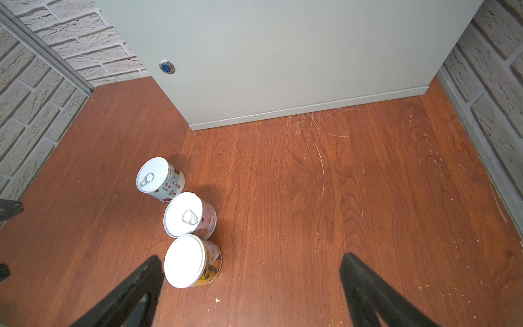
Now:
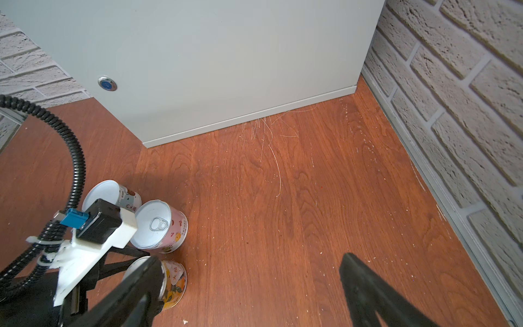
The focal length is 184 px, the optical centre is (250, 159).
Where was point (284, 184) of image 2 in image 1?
[328, 186]
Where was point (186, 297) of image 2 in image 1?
[220, 278]
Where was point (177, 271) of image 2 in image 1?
[214, 253]
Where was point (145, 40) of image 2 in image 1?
[207, 25]
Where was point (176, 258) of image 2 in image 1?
[213, 240]
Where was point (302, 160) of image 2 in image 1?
[351, 164]
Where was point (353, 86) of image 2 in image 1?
[423, 86]
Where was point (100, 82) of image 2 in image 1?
[160, 65]
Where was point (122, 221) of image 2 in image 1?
moved
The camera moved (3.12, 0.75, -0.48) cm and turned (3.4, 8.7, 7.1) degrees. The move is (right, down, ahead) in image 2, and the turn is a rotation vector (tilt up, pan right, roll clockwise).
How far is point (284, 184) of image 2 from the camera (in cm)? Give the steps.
In image 1: (328, 186)
Lens distortion: small
With the camera's turn undone = (328, 186) rotated by (-3.4, -8.7, -7.1) degrees = (301, 188)
Disparity in x = 301 - 284 = 17 px
Pixels from centre = 301 - 250 = 51 px
Depth = (focal length × move right - pixels from centre × move ahead) / disparity = (184 × 3.12 - 51 × (-0.48)) / 17 = (574.08 - (-24.48)) / 17 = 598.56 / 17 = 35.2 cm
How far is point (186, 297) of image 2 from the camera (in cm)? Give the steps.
In image 1: (220, 278)
Lens distortion: small, but non-square pixels can throw off triangulation
Estimated depth ≈ 29.8 cm
